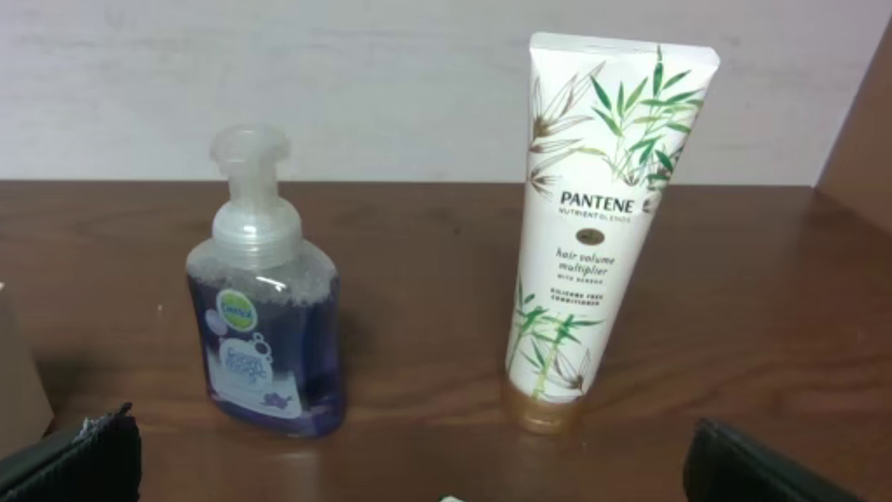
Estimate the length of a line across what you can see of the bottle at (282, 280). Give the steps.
Real size: about 7.2 cm
Edges: (189, 285), (339, 278)
Apparent size = sqrt((339 - 189)^2 + (285 - 278)^2) = 150 px
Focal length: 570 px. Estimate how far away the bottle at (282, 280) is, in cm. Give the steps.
Distance from the camera = focal length * real size / apparent size = 570 * 7.2 / 150 = 27.4 cm
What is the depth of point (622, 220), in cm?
25.4
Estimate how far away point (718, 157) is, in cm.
62.7
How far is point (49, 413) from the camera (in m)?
0.309
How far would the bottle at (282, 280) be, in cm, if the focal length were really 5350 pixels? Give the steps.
Distance from the camera = focal length * real size / apparent size = 5350 * 7.2 / 150 = 256.8 cm
